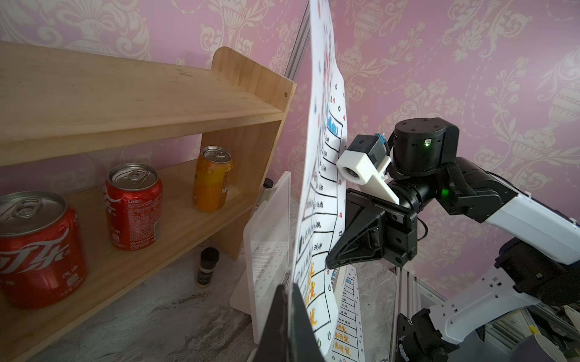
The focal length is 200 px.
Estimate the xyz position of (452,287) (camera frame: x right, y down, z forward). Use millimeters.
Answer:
(622, 388, 766)

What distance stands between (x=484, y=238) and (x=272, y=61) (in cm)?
90.1

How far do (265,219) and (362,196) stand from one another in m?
0.183

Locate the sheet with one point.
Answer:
(323,194)

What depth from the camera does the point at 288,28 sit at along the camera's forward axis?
0.677 meters

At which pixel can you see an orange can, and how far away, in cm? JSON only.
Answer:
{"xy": [211, 178], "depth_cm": 36.4}

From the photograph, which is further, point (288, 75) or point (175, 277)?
point (288, 75)

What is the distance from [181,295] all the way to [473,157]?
2.930 ft

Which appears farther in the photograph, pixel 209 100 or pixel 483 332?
pixel 483 332

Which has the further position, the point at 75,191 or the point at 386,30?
the point at 386,30

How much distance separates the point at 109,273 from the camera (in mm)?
274

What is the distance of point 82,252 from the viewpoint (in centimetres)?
23.6

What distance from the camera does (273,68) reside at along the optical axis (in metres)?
0.724

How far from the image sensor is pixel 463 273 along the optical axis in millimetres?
733

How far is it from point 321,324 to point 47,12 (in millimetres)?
502

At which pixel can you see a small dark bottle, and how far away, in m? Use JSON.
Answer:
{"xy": [207, 264], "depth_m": 0.462}

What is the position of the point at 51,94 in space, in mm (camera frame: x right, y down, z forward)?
(-202, -67, 173)

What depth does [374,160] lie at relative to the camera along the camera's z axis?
0.224 metres

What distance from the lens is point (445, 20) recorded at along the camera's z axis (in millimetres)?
565

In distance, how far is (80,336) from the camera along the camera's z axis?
1.215ft
